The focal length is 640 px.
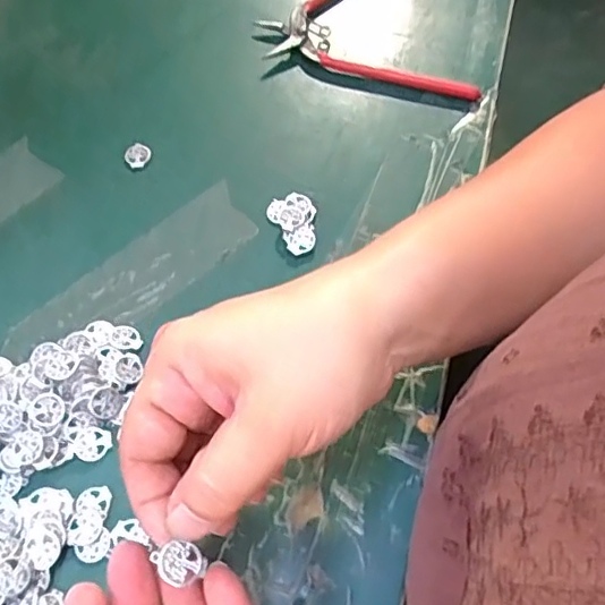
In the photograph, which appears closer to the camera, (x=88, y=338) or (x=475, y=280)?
(x=475, y=280)

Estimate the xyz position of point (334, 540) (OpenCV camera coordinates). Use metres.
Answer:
(0.014, 0.102, 0.274)

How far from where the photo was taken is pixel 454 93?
1.303ft

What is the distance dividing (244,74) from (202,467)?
28.9cm

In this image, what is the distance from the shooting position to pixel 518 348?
21.3 centimetres

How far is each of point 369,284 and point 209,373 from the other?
6.2 centimetres

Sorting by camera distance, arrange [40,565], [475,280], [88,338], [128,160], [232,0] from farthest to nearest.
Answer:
[232,0]
[128,160]
[88,338]
[40,565]
[475,280]

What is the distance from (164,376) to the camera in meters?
0.21

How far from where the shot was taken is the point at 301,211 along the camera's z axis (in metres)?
0.35

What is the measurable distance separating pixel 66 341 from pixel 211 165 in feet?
0.44

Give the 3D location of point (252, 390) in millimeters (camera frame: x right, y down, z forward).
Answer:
(-16, 28, 203)

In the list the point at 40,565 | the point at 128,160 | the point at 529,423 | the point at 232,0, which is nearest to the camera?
the point at 529,423

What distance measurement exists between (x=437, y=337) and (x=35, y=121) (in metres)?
0.29

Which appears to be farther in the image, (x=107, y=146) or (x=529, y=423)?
(x=107, y=146)

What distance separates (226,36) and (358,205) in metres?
0.16

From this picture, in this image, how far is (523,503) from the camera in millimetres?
185

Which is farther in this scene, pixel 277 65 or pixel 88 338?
pixel 277 65

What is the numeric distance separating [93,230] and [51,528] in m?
0.16

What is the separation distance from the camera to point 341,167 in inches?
14.70

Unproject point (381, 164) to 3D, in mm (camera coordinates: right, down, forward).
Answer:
(46, -81, 376)

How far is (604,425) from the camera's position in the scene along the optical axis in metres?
0.17

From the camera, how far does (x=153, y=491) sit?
0.22 metres

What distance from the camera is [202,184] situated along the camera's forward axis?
37.2 cm
